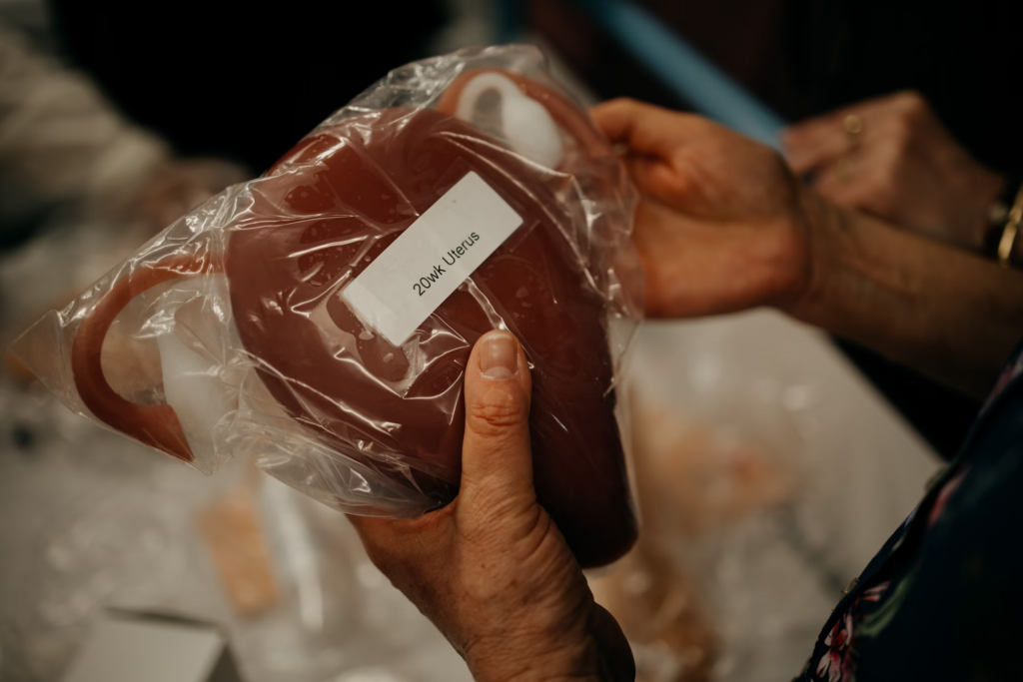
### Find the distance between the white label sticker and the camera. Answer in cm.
About 24.7 cm.

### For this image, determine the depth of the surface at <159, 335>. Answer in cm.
About 24.8 cm.

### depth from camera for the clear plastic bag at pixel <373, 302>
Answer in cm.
About 23.8 cm.

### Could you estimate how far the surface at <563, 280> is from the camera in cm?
About 27.3 cm.

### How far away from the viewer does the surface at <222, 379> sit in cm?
About 24.9 cm.

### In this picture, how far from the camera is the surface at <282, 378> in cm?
About 24.3 cm.

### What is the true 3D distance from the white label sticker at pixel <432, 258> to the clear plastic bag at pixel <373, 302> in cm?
About 2.5 cm.

